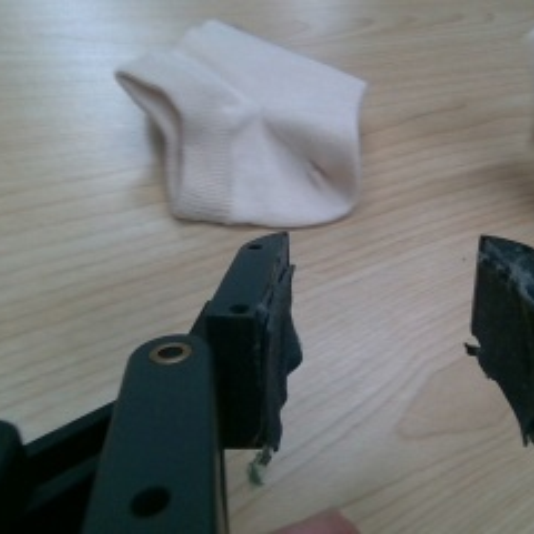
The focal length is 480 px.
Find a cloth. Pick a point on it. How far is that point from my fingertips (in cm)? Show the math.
Where the fingertips would meet: pixel (377, 299), depth ≈ 11.4 cm
Cloth: pixel (252, 107), depth ≈ 18.7 cm
Ahead = object depth - fingertip depth = 18.7 - 11.4 = 7.3 cm
Right of the fingertips ≈ -4.2 cm
Down from the fingertips ≈ -6.9 cm
Straight-line distance = sqrt(ahead^2 + right^2 + down^2) = sqrt(7.3^2 + (-4.2)^2 + (-6.9)^2) = 10.9 cm
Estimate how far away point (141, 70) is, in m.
0.169
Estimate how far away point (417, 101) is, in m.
0.258
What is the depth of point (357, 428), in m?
0.136
